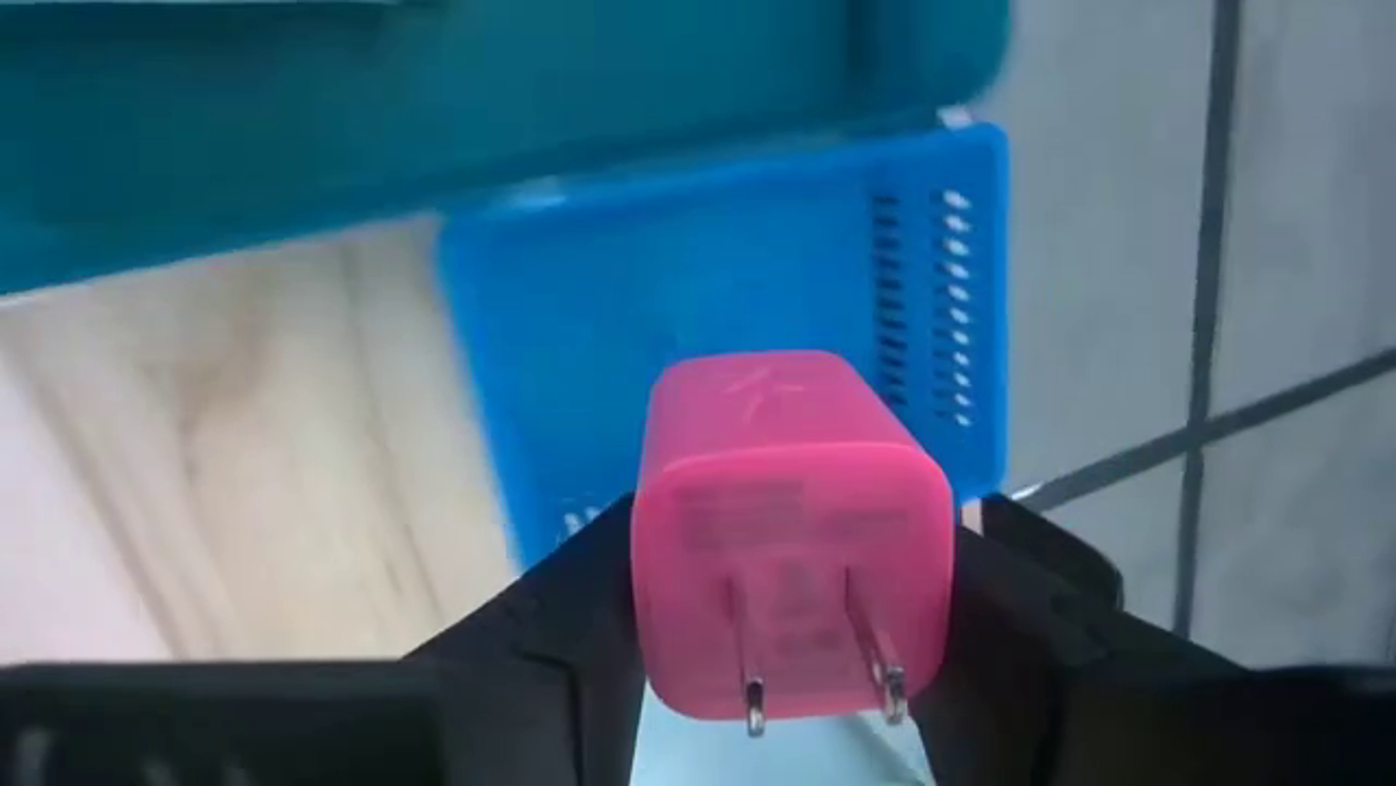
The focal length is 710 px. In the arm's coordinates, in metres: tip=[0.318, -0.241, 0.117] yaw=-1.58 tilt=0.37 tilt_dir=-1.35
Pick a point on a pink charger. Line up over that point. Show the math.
Pink charger: at (792, 538)
Where the gripper would land: (594, 354)
Offset right in the image ≈ -0.013 m (measured in the arm's xy plane; from this camera angle, the point appears right of the landing spot)
Offset up in the image ≈ 0.015 m (measured in the arm's xy plane; from this camera angle, the point appears below the landing spot)
Image right, in the arm's axes = (cos(yaw), sin(yaw)) = (cos(-1.58), sin(-1.58)) = (-0.009, -1.000)
Image up, in the arm's axes = (-sin(yaw), cos(yaw)) = (1.000, -0.009)
Move = offset right · image right + offset up · image up = -0.013 · (-0.009, -1.000) + 0.015 · (1.000, -0.009) = (0.015, 0.013) m
Goal = tip + move = (0.318, -0.241) + (0.015, 0.013) = (0.333, -0.228) m
Distance to move = √(0.015² + 0.013²) = 0.01985 m
Lined up to begin with (within 0.02 m)? 0.01985 < 0.02, so yes
